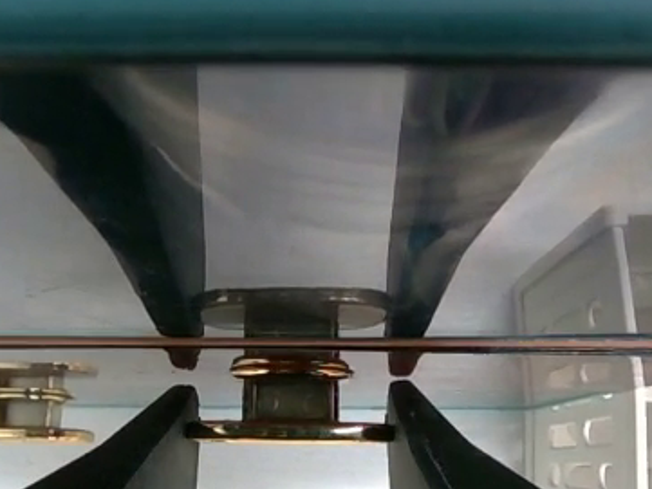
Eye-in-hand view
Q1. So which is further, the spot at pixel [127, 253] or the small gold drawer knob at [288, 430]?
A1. The small gold drawer knob at [288, 430]

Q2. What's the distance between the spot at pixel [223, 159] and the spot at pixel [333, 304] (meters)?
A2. Around 0.043 m

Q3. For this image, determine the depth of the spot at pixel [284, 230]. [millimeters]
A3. Around 76 mm

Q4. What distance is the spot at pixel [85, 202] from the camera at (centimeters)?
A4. Around 7.0 cm

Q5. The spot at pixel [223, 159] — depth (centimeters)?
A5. Around 6.2 cm

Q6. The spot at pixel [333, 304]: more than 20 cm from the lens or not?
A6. Nope

